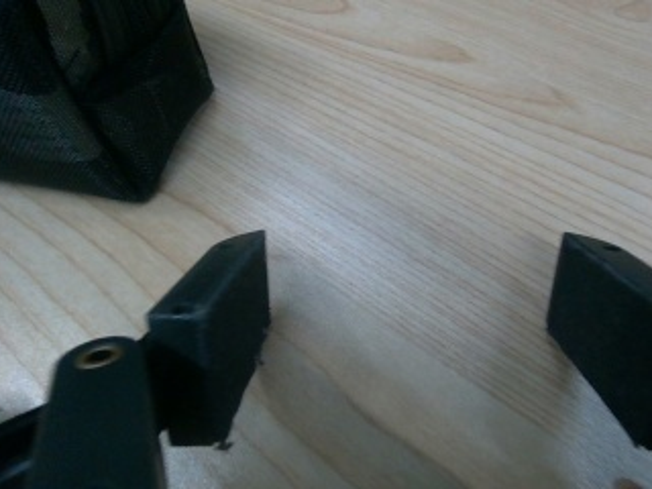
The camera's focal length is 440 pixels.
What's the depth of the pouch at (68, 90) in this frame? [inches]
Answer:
3.6 in.
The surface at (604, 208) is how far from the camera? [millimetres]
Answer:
112 mm.
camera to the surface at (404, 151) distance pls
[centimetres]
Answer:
12.7 cm.
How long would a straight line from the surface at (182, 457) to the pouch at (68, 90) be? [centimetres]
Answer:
7.6 cm.
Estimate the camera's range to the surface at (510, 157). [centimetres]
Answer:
12.3 cm.
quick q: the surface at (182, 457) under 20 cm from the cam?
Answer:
Yes.
